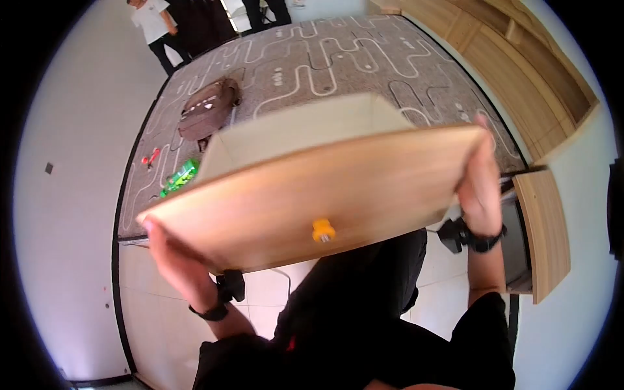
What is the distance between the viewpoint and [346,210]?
0.725 feet

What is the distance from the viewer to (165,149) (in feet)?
2.463

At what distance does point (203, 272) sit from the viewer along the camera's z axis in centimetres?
22.8

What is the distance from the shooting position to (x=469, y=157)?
0.176 m

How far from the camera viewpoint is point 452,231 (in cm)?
25.1

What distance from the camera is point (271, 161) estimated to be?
0.490ft

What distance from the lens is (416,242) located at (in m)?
0.520
